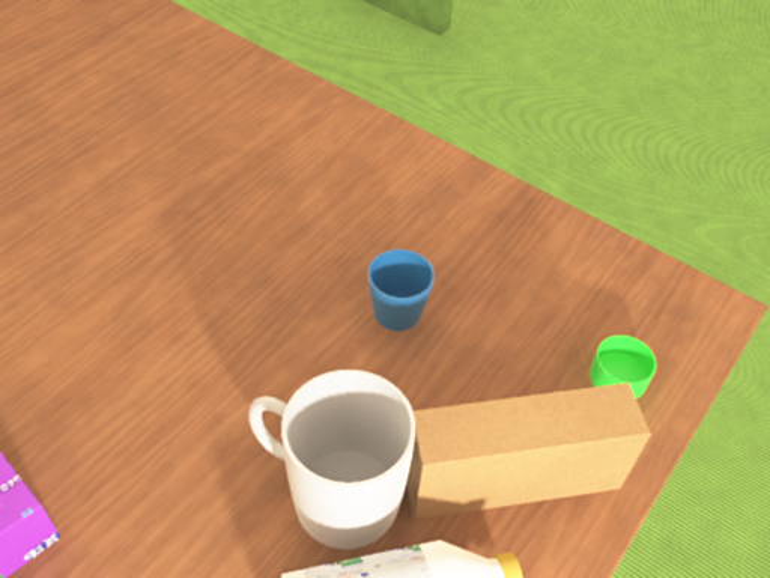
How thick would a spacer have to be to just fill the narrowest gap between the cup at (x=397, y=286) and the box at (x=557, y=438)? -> 14 centimeters
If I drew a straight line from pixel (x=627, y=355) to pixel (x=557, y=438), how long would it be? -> 19 centimeters
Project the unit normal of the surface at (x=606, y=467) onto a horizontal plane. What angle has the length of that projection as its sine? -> 90°
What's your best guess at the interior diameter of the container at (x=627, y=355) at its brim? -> 5 centimeters
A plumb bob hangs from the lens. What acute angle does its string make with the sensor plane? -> 50°
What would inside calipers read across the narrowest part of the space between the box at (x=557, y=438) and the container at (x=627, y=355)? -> 5 centimeters
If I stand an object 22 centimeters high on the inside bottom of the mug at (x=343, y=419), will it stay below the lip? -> Nope
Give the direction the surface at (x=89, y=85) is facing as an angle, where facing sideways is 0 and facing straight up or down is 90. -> 90°
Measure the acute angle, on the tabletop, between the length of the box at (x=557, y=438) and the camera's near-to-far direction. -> 77°
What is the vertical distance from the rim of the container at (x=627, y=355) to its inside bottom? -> 2 centimeters
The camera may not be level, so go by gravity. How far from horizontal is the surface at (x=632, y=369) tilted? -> 1°
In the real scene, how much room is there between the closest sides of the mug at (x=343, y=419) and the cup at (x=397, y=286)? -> 13 centimeters
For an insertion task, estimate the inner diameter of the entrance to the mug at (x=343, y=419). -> 9 centimeters
